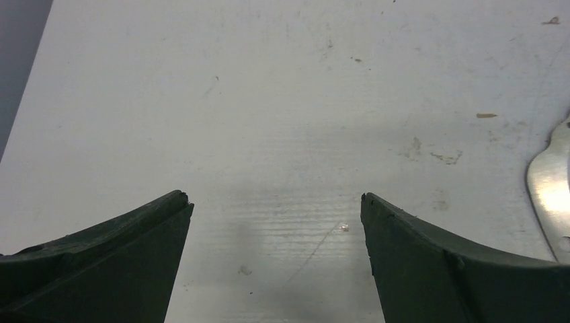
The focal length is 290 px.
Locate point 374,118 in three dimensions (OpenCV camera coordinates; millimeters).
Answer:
(66, -34, 210)

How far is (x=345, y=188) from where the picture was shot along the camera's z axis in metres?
0.197

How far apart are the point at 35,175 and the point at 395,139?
29.1 cm

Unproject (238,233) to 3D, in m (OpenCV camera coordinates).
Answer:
(-0.031, 0.047, 0.200)

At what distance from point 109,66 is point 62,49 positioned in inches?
2.53

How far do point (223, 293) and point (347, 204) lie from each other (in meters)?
0.101

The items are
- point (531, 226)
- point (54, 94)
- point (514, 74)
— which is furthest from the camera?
point (54, 94)

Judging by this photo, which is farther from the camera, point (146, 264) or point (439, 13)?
point (439, 13)

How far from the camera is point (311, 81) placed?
0.228 meters

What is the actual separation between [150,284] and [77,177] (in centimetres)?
17.7

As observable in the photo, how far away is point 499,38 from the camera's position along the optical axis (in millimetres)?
214

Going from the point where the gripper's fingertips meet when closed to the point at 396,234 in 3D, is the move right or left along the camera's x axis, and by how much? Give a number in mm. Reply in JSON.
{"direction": "right", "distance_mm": 44}

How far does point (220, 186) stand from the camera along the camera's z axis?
0.698 ft

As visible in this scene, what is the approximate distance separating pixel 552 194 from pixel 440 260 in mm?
162

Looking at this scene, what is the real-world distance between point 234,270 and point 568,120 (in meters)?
0.239

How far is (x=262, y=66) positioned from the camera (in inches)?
9.43

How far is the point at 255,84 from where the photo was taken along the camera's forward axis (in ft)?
0.772

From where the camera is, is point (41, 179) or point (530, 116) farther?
point (41, 179)

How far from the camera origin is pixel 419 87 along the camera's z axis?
0.694 ft

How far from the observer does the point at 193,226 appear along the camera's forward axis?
0.677ft

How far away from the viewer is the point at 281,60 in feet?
0.783

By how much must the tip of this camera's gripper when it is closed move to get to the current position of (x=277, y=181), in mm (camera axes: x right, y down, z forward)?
(1, -5, 58)

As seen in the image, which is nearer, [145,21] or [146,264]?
[146,264]

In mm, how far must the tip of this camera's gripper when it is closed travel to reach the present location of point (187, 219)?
45

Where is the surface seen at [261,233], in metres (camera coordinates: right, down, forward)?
(-0.015, 0.046, 0.197)

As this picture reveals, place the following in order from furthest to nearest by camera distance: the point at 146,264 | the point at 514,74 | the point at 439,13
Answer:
the point at 439,13 > the point at 514,74 > the point at 146,264

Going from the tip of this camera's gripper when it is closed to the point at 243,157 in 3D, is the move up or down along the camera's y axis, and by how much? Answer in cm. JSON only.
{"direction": "up", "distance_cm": 2.3}
